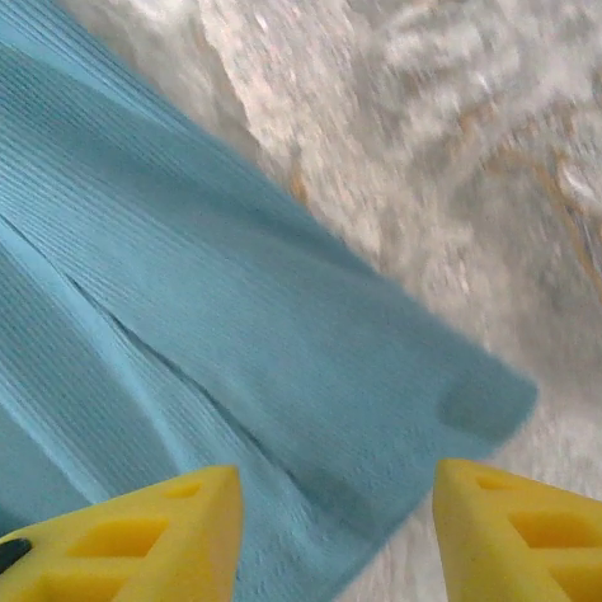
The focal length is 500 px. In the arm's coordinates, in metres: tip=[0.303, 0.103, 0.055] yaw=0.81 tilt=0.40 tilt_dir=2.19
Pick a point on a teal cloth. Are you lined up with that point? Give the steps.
Teal cloth: pixel (144, 319)
Where the gripper would land: (326, 422)
Error right in the image ≈ -0.047 m
Error up in the image ≈ 0.029 m
Image right, in the arm's axes = (cos(yaw), sin(yaw)) = (cos(0.81), sin(0.81)) = (0.689, 0.724)
Image up, in the arm's axes = (-sin(yaw), cos(yaw)) = (-0.724, 0.689)
Move = error right × image right + error up × image up = -0.047 × (0.689, 0.724) + 0.029 × (-0.724, 0.689) = (-0.053, -0.014) m
Target = tip + move = (0.303, 0.103) + (-0.053, -0.014) = (0.250, 0.089) m
Distance to move = √((-0.053)² + (-0.014)²) = 0.055 m
Lined up (within 0.02 m)? 0.055 ≥ 0.02, so no
